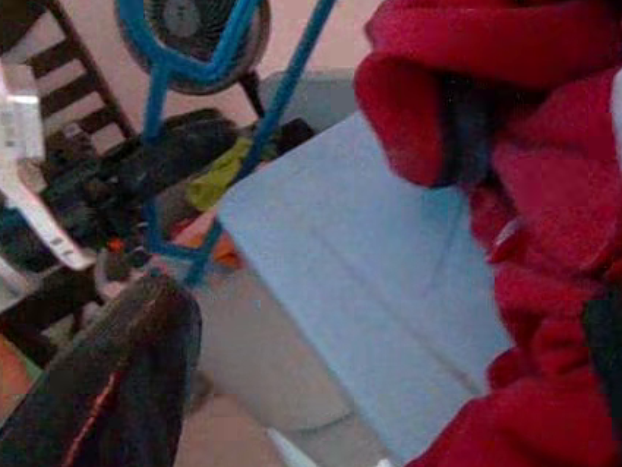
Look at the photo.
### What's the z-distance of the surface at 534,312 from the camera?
approx. 14 cm

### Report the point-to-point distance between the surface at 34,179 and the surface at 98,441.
approx. 30 cm

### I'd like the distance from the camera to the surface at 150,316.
approx. 8 cm

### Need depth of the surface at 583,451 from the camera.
approx. 10 cm

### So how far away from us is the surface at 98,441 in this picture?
approx. 6 cm

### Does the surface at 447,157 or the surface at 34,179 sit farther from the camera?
the surface at 34,179

